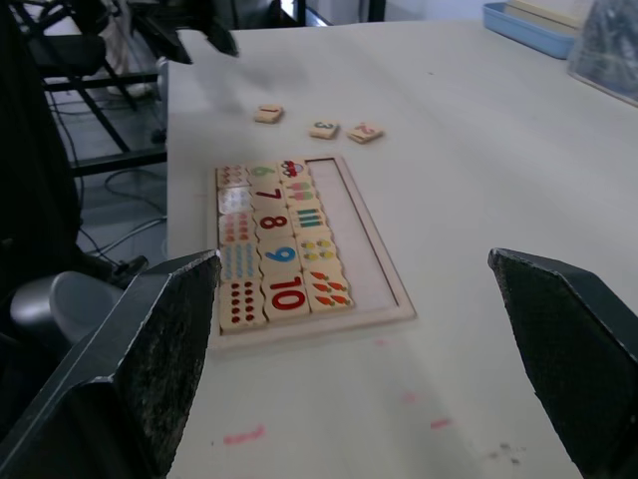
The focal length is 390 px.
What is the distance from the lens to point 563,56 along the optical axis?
0.606 metres

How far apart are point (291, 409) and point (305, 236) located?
0.423ft

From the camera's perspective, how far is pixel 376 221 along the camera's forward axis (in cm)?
31.2

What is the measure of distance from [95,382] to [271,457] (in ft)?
0.513

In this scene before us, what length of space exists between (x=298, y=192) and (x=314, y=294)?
111 millimetres

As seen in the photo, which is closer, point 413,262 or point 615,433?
point 615,433

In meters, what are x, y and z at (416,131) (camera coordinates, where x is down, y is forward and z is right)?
(-0.115, 0.423, 0.107)

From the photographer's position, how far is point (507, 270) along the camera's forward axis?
93mm

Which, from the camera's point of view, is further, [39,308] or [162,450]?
[39,308]

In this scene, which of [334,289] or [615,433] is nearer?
[615,433]

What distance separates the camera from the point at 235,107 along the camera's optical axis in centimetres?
46.6

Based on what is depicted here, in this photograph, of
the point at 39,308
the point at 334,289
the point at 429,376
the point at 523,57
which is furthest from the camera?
the point at 523,57

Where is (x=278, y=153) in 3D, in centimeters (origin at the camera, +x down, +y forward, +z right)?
(-8.3, 38.8, -3.9)

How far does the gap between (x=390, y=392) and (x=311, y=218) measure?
147mm

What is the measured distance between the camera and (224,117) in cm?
44.7

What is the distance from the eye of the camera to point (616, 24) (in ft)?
1.582

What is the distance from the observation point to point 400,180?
354 mm

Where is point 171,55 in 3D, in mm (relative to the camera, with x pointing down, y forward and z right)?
(-211, 449, -171)

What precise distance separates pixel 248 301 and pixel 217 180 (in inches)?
5.78

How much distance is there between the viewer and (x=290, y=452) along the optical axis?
186 millimetres

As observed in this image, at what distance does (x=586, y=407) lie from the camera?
0.217ft

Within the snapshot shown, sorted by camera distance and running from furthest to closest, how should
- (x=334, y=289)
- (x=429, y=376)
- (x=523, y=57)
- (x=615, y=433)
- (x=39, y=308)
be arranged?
(x=523, y=57), (x=39, y=308), (x=334, y=289), (x=429, y=376), (x=615, y=433)
